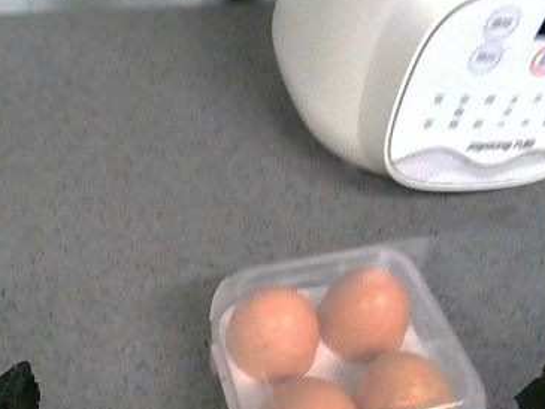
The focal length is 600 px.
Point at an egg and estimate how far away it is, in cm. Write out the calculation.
Location: (366, 308)
Edges: (320, 328), (408, 299)
Span in the image = √((408 - 320)² + (328 - 299)²) = 93 px
Real span ≈ 4.1 cm
Depth = focal length × real span / span in the image = 600 × 4.1 / 93 = 26.5 cm
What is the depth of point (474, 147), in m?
0.35
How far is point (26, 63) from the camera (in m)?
0.46
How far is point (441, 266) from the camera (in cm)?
36.2
